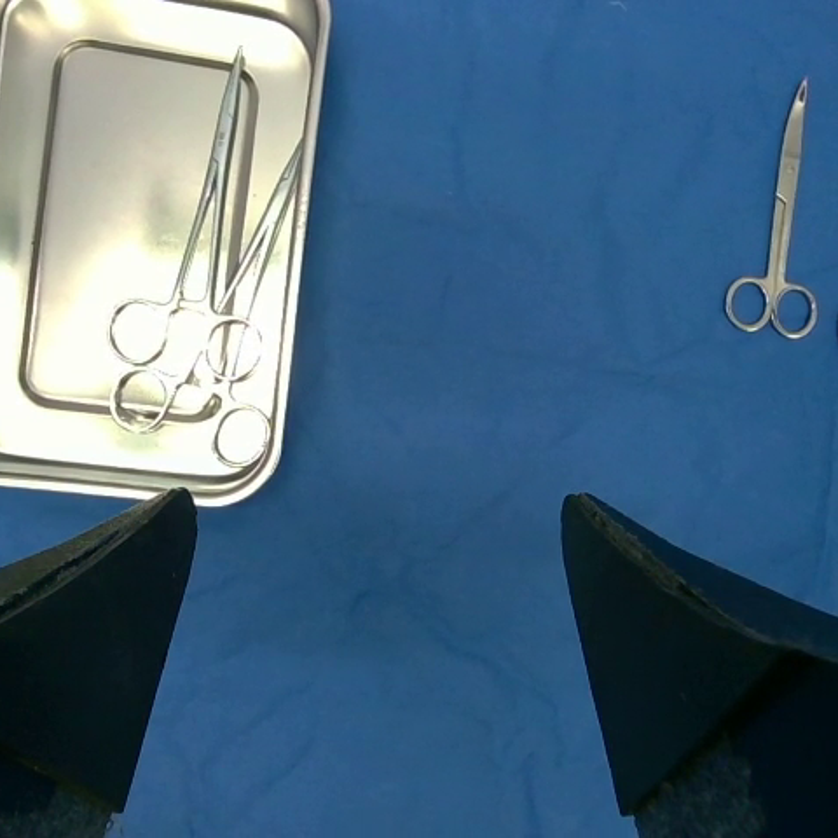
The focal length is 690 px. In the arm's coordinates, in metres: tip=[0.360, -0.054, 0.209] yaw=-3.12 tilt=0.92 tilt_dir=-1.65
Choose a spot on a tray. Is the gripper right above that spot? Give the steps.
Tray: at (63, 135)
Where the gripper would land: (345, 470)
Offset right in the image ≈ -0.134 m
Offset up in the image ≈ 0.156 m
Image right, in the arm's axes = (cos(yaw), sin(yaw)) = (cos(-3.12), sin(-3.12)) = (-1.000, -0.022)
Image up, in the arm's axes = (-sin(yaw), cos(yaw)) = (0.022, -1.000)
Move = offset right × image right + offset up × image up = -0.134 × (-1.000, -0.022) + 0.156 × (0.022, -1.000) = (0.137, -0.153) m
Goal = tip + move = (0.360, -0.054) + (0.137, -0.153) = (0.497, -0.207) m
Length of the move = √(0.137² + (-0.153)²) = 0.205 m
Lined up (within 0.02 m)? 0.205 ≥ 0.02, so no
